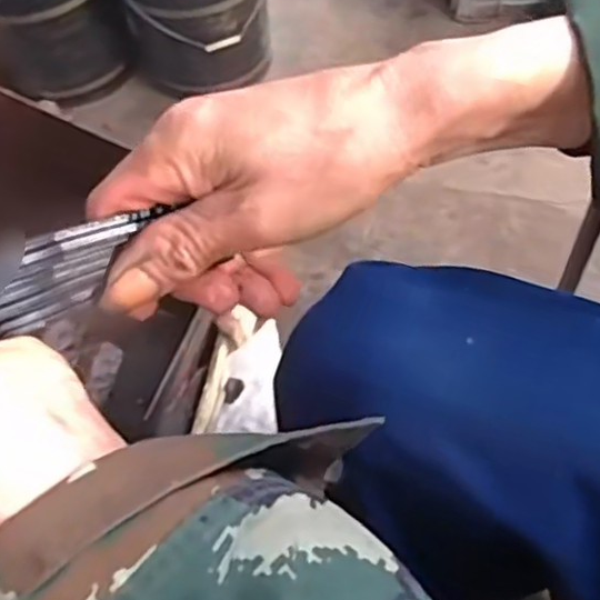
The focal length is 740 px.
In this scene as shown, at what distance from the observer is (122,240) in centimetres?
26.7

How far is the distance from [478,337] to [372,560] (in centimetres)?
12.3

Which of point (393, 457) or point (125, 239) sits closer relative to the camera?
point (125, 239)

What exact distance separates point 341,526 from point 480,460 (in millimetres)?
84

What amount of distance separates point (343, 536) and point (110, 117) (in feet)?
5.726

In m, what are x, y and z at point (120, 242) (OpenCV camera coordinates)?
(-0.064, -0.021, 0.267)

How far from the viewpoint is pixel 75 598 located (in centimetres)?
20.6

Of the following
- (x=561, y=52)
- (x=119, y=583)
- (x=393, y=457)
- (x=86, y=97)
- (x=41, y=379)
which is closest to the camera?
(x=119, y=583)

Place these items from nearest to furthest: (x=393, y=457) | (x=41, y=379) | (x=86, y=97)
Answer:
(x=41, y=379) < (x=393, y=457) < (x=86, y=97)

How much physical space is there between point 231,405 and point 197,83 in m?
1.454

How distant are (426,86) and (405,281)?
0.122 meters

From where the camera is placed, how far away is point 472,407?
32.0cm

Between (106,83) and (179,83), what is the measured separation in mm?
188

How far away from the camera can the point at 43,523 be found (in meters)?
0.210

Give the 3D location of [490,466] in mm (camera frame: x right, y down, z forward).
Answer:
(81, 69, 317)

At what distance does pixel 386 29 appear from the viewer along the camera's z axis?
1986 millimetres

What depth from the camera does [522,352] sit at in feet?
1.105

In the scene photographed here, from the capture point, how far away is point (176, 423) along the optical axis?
528 millimetres

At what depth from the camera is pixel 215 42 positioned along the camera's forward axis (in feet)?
5.783

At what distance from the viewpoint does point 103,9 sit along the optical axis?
5.879ft

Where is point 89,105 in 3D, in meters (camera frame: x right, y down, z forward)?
(-0.524, -0.492, 1.846)

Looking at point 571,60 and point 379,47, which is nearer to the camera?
point 571,60

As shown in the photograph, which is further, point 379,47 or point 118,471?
point 379,47
